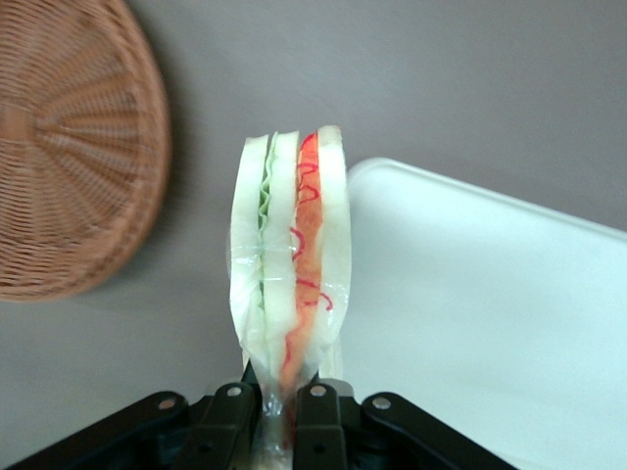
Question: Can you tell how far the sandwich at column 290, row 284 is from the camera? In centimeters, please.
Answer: 13.1

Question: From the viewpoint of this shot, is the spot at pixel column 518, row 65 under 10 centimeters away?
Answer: Nope

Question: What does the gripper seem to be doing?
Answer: Holding a wrapped sandwich

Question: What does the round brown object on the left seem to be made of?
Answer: Woven wicker

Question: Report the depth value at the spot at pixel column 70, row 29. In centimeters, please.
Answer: 30.1

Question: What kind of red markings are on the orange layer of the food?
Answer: Thin squiggly lines

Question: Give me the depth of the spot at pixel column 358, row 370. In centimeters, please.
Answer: 37.3

